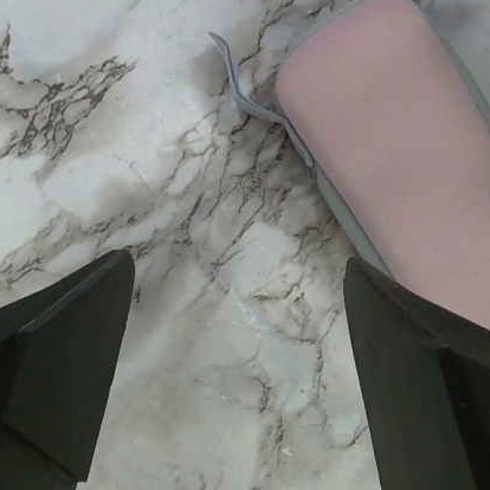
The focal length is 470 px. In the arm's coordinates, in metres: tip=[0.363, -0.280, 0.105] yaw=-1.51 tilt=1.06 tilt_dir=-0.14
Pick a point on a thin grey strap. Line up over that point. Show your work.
Thin grey strap: at (246, 102)
Where the gripper would land: (180, 274)
Offset right in the picture ≈ 0.032 m
Offset up in the picture ≈ 0.092 m
Picture right, in the arm's axes = (cos(yaw), sin(yaw)) = (cos(-1.51), sin(-1.51)) = (0.061, -0.998)
Picture up, in the arm's axes = (-sin(yaw), cos(yaw)) = (0.998, 0.061)
Move = offset right × picture right + offset up × picture up = 0.032 × (0.061, -0.998) + 0.092 × (0.998, 0.061) = (0.094, -0.026) m
Goal = tip + move = (0.363, -0.280) + (0.094, -0.026) = (0.457, -0.306) m
Length of the move = √(0.094² + (-0.026)²) = 0.098 m
Lined up before moving (within 0.02 m)? 0.098 ≥ 0.02, so no
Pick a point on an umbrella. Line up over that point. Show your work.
Umbrella: at (417, 148)
Where the gripper would land: (180, 274)
Offset right in the picture ≈ 0.097 m
Offset up in the picture ≈ 0.057 m
Picture right, in the arm's axes = (cos(yaw), sin(yaw)) = (cos(-1.51), sin(-1.51)) = (0.061, -0.998)
Picture up, in the arm's axes = (-sin(yaw), cos(yaw)) = (0.998, 0.061)
Move = offset right × picture right + offset up × picture up = 0.097 × (0.061, -0.998) + 0.057 × (0.998, 0.061) = (0.063, -0.093) m
Goal = tip + move = (0.363, -0.280) + (0.063, -0.093) = (0.426, -0.373) m
Length of the move = √(0.063² + (-0.093)²) = 0.112 m
Lined up before moving (within 0.02 m)? 0.112 ≥ 0.02, so no
